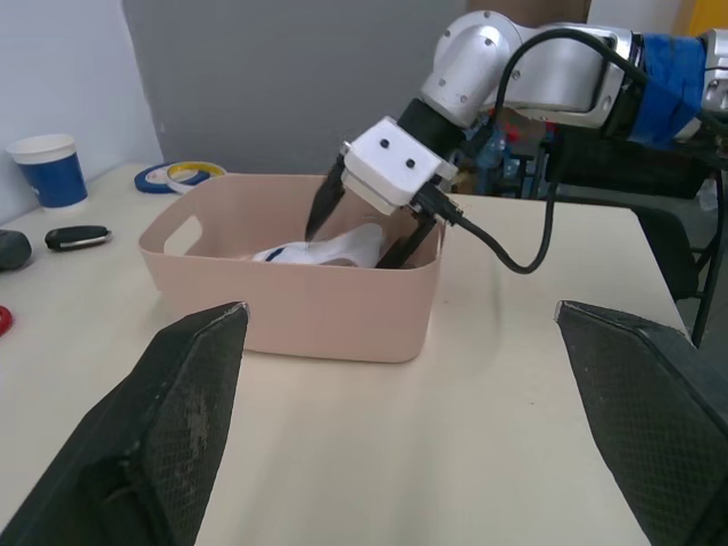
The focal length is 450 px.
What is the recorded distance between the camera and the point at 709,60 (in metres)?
0.264

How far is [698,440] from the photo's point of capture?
0.059 metres

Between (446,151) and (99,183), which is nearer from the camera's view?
(446,151)

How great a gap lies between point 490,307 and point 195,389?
373 millimetres

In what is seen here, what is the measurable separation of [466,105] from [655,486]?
10.72 inches

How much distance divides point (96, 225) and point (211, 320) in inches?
23.25

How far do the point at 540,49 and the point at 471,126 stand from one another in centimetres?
6.4

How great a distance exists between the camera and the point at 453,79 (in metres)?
0.296

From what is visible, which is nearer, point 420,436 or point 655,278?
point 420,436

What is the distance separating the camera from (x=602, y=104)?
291mm

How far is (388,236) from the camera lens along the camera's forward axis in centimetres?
43.6

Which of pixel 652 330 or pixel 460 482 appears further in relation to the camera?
pixel 460 482

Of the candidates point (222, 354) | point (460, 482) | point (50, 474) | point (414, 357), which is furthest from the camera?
point (414, 357)

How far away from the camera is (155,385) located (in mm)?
62

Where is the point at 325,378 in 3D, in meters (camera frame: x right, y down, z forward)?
(-0.032, 0.084, 0.354)

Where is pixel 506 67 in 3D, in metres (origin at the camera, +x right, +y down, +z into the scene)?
(0.092, -0.134, 0.296)

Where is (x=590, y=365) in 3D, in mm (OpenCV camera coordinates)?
(44, 18, 88)

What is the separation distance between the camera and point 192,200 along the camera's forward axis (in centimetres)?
43.7

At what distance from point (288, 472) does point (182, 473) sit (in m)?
0.244

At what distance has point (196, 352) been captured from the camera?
0.071 m

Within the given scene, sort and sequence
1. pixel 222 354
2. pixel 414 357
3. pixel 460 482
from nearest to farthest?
pixel 222 354 → pixel 460 482 → pixel 414 357

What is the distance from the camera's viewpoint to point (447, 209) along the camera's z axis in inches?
11.11

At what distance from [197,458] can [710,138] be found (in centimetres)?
34.6
